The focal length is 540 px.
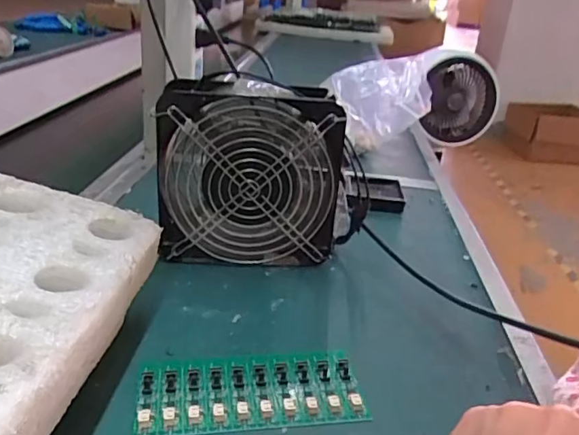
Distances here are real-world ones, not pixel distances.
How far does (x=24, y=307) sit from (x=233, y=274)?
223 mm

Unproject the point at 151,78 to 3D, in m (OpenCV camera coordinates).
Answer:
(-0.163, -0.164, 0.631)

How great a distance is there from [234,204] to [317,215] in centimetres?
7.2

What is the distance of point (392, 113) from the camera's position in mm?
740

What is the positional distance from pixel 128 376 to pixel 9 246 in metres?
0.107

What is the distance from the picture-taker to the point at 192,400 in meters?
0.323

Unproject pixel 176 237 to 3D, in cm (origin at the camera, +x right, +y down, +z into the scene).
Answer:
(-9.7, 1.7, 45.9)

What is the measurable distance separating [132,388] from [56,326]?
0.100 metres

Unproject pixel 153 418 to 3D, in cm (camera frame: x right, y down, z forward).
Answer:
(-7.7, 11.4, 30.5)

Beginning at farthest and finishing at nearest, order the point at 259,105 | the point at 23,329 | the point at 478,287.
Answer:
the point at 478,287 > the point at 259,105 > the point at 23,329

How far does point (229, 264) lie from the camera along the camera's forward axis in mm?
471

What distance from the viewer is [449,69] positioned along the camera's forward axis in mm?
1361

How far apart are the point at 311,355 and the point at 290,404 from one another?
0.163 ft

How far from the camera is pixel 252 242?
463mm

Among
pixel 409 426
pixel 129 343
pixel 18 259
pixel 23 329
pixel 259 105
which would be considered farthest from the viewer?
pixel 259 105

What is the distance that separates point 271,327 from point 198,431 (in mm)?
109

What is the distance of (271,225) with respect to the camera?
0.457 meters

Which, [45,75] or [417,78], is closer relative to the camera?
[417,78]

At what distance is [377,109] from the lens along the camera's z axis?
29.52 inches

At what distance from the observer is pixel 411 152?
864 millimetres

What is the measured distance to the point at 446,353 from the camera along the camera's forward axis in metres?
0.389

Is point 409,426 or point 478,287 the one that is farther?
point 478,287

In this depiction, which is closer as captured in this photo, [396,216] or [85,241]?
[85,241]
